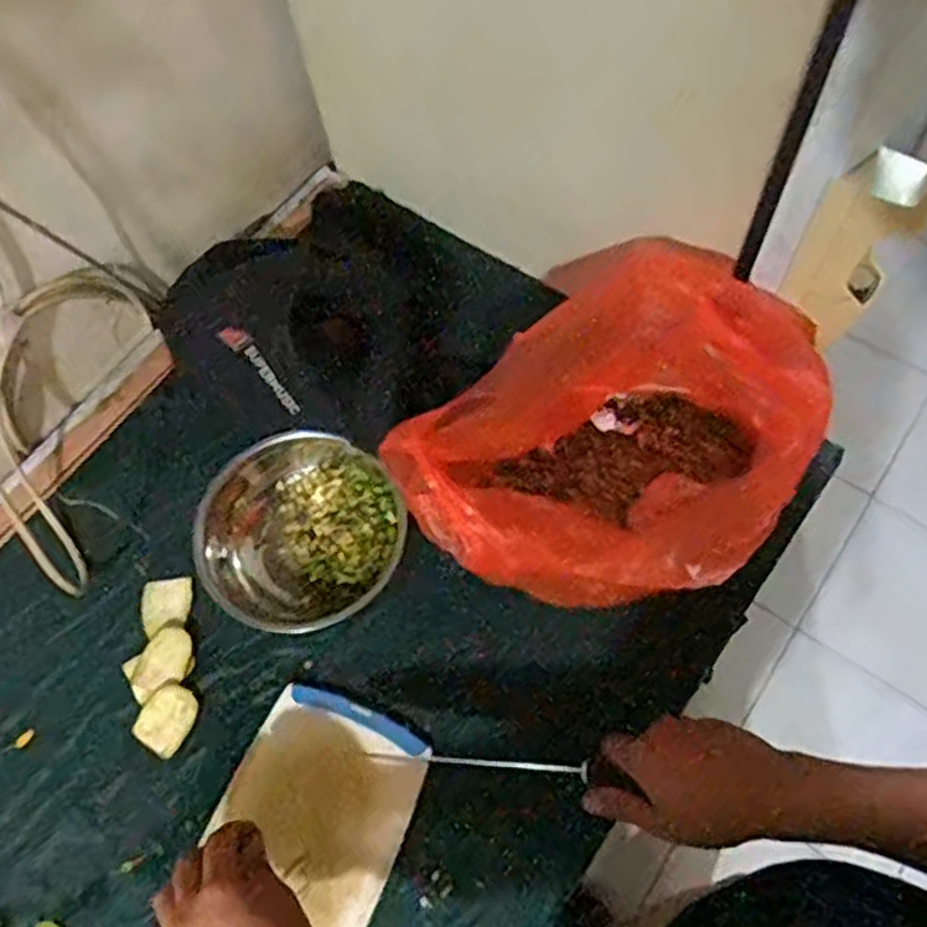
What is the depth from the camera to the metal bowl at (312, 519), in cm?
72.9
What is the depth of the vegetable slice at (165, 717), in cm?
69.7
